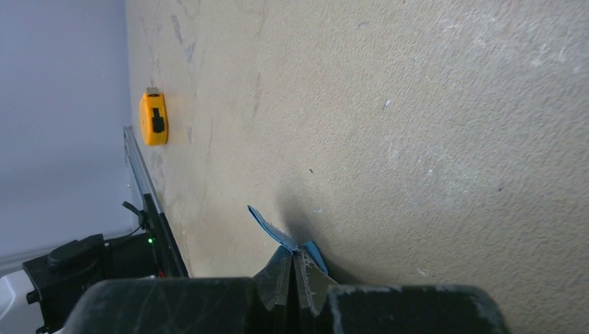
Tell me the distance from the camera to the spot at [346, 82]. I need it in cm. 11.3 cm
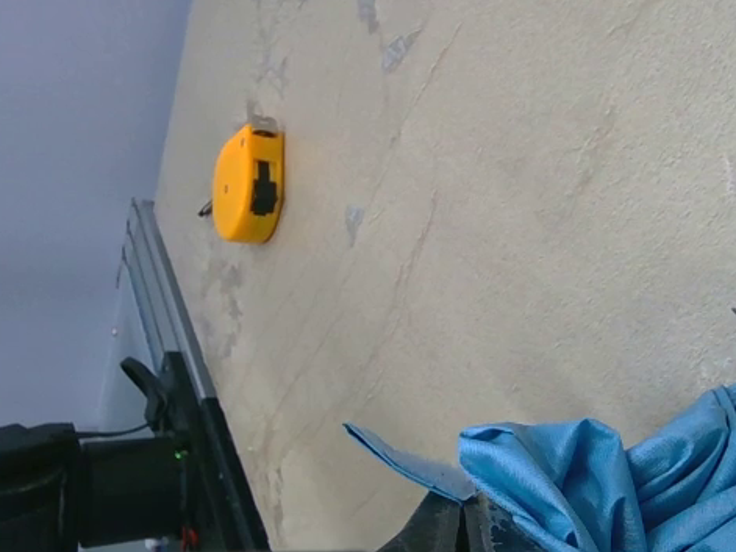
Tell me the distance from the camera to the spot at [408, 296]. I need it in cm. 25.4 cm
